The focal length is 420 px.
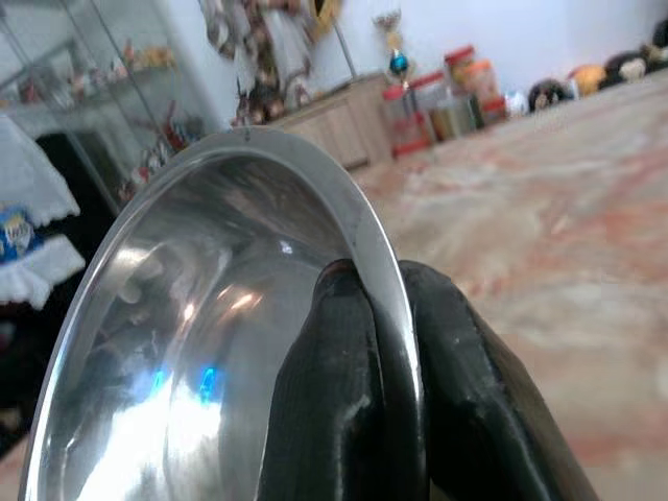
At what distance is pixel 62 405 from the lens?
0.158 meters

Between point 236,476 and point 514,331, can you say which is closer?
point 236,476

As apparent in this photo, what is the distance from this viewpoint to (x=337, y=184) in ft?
0.295

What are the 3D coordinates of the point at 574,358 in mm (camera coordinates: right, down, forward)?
(145, 68, 251)

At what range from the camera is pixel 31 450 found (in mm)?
149

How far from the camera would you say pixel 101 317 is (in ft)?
0.553

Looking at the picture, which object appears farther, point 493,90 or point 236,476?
point 493,90

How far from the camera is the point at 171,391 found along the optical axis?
6.60 inches

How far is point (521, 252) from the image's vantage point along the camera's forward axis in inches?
15.31

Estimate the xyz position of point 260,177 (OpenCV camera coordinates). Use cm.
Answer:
(-2.1, -2.0, 12.4)

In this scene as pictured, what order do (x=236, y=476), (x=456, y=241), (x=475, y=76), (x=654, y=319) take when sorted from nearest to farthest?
(x=236, y=476), (x=654, y=319), (x=456, y=241), (x=475, y=76)

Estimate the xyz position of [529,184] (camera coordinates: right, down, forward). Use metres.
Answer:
(0.253, -0.078, 0.539)

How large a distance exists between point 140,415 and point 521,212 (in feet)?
1.410

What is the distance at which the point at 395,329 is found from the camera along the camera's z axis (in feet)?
0.224

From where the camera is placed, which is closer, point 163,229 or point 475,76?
point 163,229

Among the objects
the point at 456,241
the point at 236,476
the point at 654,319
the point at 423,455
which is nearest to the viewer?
the point at 423,455

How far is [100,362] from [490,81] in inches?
53.16

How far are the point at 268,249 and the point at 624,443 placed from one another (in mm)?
190

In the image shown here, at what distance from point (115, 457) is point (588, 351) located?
0.839 feet

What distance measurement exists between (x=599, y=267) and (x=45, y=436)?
35.8cm

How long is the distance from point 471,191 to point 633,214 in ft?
0.783

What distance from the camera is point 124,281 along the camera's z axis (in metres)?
0.169

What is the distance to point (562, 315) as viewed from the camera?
28.9 centimetres
